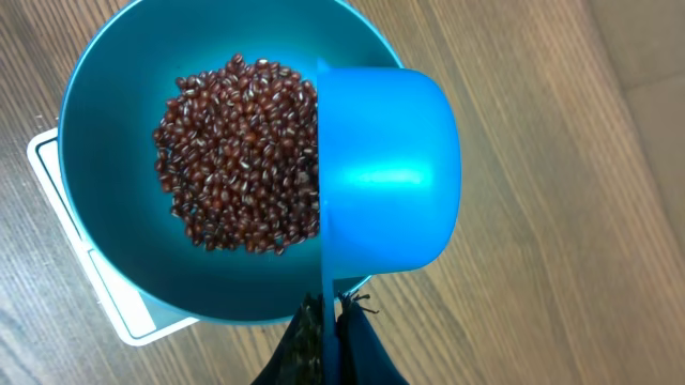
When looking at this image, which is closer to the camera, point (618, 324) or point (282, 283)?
point (282, 283)

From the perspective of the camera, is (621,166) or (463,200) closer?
(463,200)

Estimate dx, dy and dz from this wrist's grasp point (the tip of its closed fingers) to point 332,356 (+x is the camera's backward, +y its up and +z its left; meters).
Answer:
(0.027, 0.002, 0.001)

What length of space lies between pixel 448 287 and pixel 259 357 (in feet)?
0.54

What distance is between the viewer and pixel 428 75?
295 millimetres

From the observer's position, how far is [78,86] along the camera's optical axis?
14.9 cm

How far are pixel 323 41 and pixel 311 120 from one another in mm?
46

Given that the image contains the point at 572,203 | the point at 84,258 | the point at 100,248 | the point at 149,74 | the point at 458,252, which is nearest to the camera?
the point at 100,248

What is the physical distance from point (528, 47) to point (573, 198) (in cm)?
14.8

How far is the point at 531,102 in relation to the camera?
318mm

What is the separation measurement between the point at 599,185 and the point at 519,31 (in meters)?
0.17

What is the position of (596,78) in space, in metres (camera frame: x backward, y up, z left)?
(-0.335, 0.109, -0.251)

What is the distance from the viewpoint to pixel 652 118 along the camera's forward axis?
13.02 inches

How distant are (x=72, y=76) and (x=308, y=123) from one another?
11.6cm

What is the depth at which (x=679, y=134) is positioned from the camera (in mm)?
318

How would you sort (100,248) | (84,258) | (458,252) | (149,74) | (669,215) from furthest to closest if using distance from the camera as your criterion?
(669,215)
(458,252)
(84,258)
(149,74)
(100,248)

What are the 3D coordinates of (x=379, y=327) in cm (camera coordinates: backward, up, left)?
(-28.5, -11.3, -3.3)

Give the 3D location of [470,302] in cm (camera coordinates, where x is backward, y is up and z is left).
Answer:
(-30.4, -9.8, -11.5)

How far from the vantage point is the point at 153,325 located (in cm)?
23.2

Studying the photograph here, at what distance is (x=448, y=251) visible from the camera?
29.9 centimetres

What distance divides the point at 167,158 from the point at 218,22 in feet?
0.28

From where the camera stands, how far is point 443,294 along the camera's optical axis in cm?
29.8

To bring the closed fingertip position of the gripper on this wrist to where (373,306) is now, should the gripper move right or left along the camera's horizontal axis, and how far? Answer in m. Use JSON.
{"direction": "right", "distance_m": 0.028}

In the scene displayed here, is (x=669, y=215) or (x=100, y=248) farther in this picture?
(x=669, y=215)

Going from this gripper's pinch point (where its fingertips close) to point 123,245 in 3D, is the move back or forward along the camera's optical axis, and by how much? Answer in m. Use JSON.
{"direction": "forward", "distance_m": 0.070}

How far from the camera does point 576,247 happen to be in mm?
330

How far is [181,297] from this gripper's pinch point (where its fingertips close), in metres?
0.10
